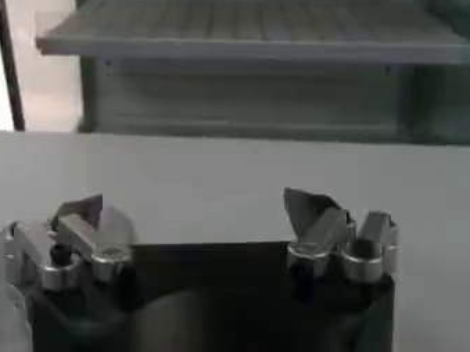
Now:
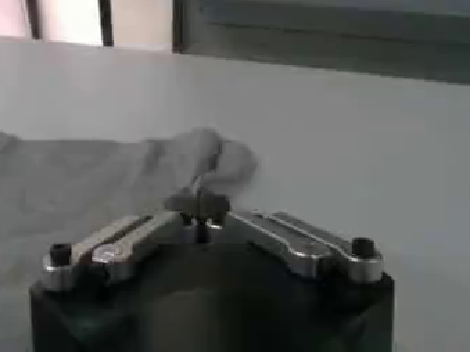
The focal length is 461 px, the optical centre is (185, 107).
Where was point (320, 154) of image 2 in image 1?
[202, 221]
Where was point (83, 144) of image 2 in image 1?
out of view
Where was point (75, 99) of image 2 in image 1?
out of view
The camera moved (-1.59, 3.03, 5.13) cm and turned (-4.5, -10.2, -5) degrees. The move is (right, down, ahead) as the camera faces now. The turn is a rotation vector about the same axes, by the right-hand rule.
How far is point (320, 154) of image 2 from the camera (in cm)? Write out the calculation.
Match in image 1: (202, 221)
Lens distortion: small
Without the rotation = (202, 221) rotated by (4.5, 10.2, 5) degrees = (276, 190)
Parallax in x = 276 - 320 = -44 px
Pixels from centre = 276 - 185 = 91 px
Depth = (focal length × move right - pixels from centre × move ahead) / parallax = (461 × (-1.59) - 91 × 5.13) / (-44) = (-732.99 - 466.83) / (-44) = -1199.82 / (-44) = 27.3 cm
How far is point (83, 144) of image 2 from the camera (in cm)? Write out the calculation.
Match in image 1: out of view, so can't triangulate
Depth by eye ≈ 27.6 cm
